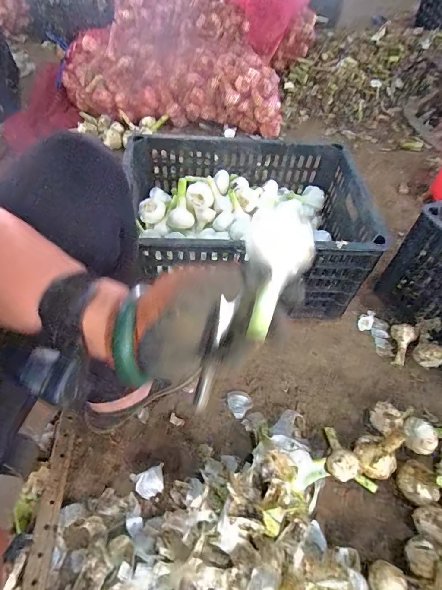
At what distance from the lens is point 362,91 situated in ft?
3.707

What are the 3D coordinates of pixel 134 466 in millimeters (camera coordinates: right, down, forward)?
(-142, 279, 547)

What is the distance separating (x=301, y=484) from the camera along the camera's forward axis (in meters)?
0.494

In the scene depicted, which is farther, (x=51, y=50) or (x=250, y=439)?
(x=51, y=50)

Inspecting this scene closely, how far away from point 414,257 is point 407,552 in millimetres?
478

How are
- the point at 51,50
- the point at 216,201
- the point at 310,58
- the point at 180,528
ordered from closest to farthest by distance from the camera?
the point at 180,528 < the point at 216,201 < the point at 310,58 < the point at 51,50

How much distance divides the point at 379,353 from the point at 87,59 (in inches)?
46.78

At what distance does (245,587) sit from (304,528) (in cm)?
11.4

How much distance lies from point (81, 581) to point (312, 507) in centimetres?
33.1

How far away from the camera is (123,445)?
0.560 m

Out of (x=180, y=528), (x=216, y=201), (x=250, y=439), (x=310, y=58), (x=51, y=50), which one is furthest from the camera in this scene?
(x=51, y=50)

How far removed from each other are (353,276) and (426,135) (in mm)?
874

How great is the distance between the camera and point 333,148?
26.86 inches

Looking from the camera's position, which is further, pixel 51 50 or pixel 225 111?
pixel 51 50

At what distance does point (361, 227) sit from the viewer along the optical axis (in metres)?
0.602

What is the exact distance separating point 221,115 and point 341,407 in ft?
2.993

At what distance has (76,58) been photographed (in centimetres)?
105.2

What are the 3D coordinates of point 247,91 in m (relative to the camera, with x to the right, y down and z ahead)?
(0.078, -0.600, 0.990)

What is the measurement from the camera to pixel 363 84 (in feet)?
3.718

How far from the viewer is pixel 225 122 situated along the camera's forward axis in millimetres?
1062

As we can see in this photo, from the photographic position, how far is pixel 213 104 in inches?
40.56

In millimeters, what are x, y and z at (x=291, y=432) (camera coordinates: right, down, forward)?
(116, 228, 557)
